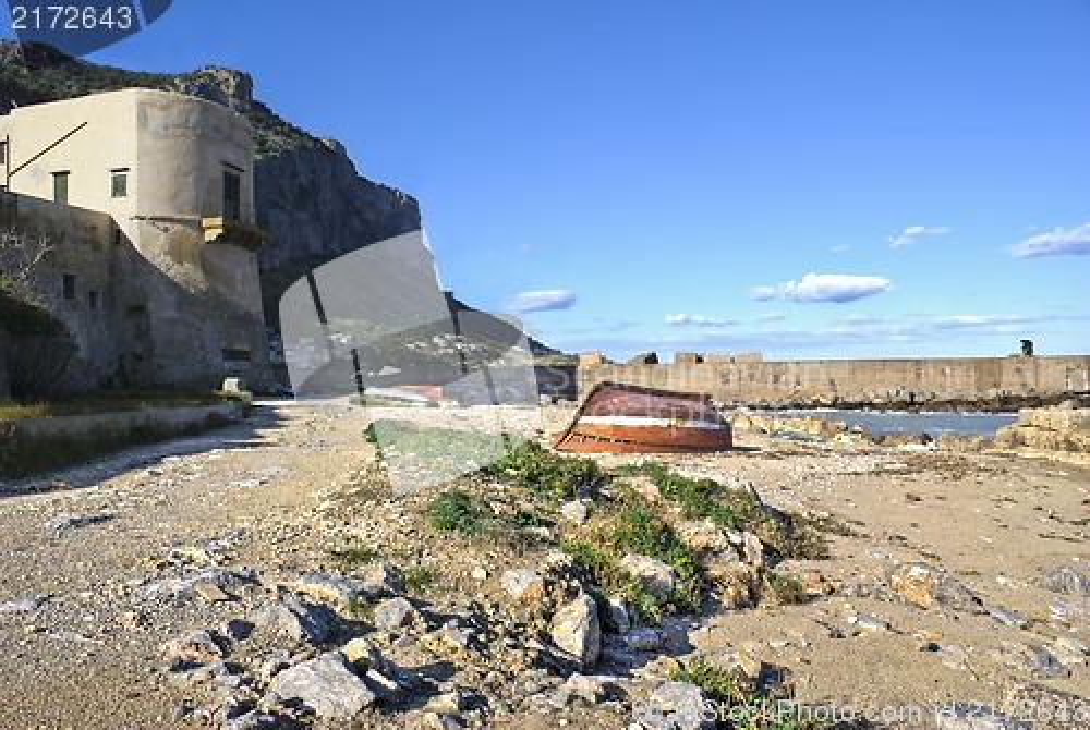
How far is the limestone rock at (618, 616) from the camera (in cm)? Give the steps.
Endpoints: (615, 594), (623, 634)
Physical size: about 31.6 cm
Size in pixels = sqrt((623 - 615)^2 + (634 - 594)^2) = 41 px
Focal length: about 780 px
Distance from the camera = focal length * physical size / size in pixels = 780 * 31.6 / 41 = 601.2 cm
